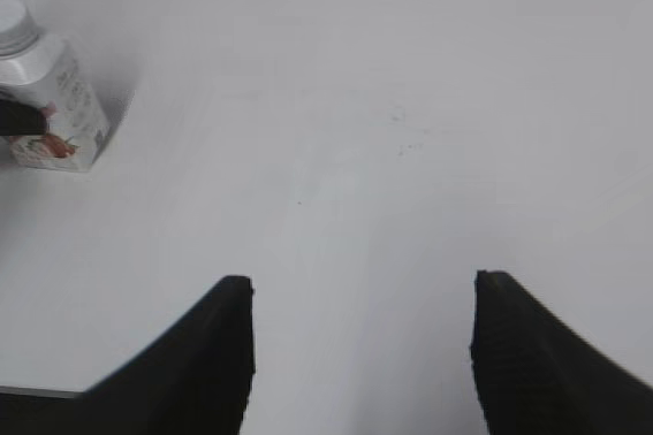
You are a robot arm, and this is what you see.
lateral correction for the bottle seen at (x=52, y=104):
left
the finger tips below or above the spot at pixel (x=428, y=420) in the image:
above
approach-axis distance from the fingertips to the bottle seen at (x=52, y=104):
29.2 cm
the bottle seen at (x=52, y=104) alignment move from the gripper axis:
left 21.1 cm; down 3.1 cm
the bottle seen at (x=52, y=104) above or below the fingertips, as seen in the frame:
above
